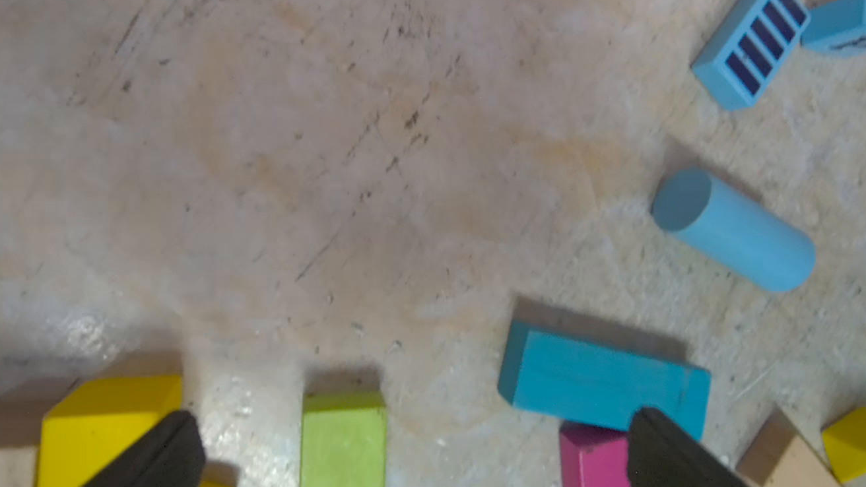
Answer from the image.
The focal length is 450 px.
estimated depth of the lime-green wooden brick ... 15.4cm.
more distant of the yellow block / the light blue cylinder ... The light blue cylinder.
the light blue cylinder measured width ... 2.8cm.
